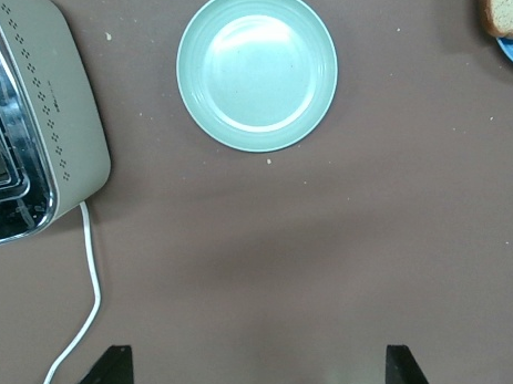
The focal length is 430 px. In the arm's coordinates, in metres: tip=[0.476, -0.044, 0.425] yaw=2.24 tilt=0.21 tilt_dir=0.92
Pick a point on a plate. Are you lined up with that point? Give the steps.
Plate: pixel (256, 60)
Where the gripper would land: (263, 149)
Error right in the picture ≈ -0.005 m
Error up in the picture ≈ 0.112 m
Picture right, in the arm's axes = (cos(yaw), sin(yaw)) = (cos(2.24), sin(2.24)) = (-0.620, 0.784)
Picture up, in the arm's axes = (-sin(yaw), cos(yaw)) = (-0.784, -0.620)
Move = error right × picture right + error up × picture up = -0.005 × (-0.620, 0.784) + 0.112 × (-0.784, -0.620) = (-0.085, -0.073) m
New position = tip + move = (0.476, -0.044) + (-0.085, -0.073) = (0.391, -0.117) m
Distance to move = √((-0.085)² + (-0.073)²) = 0.112 m
Lined up (within 0.02 m)? 0.112 ≥ 0.02, so no
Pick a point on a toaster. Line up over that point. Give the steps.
Toaster: pixel (12, 103)
Where the gripper would land: (263, 149)
Error right in the picture ≈ -0.216 m
Error up in the picture ≈ 0.080 m
Picture right, in the arm's axes = (cos(yaw), sin(yaw)) = (cos(2.24), sin(2.24)) = (-0.620, 0.784)
Picture up, in the arm's axes = (-sin(yaw), cos(yaw)) = (-0.784, -0.620)
Move = error right × picture right + error up × picture up = -0.216 × (-0.620, 0.784) + 0.080 × (-0.784, -0.620) = (0.071, -0.219) m
New position = tip + move = (0.476, -0.044) + (0.071, -0.219) = (0.547, -0.263) m
Distance to move = √(0.071² + (-0.219)²) = 0.230 m
Lined up before the move (within 0.02 m)? 0.230 ≥ 0.02, so no
